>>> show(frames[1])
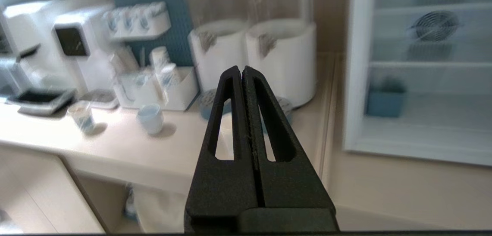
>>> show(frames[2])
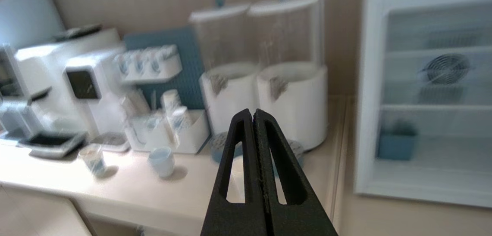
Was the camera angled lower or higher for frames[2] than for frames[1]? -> Higher
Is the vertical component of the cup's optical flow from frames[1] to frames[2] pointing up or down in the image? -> Down
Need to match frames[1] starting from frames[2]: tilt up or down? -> Down
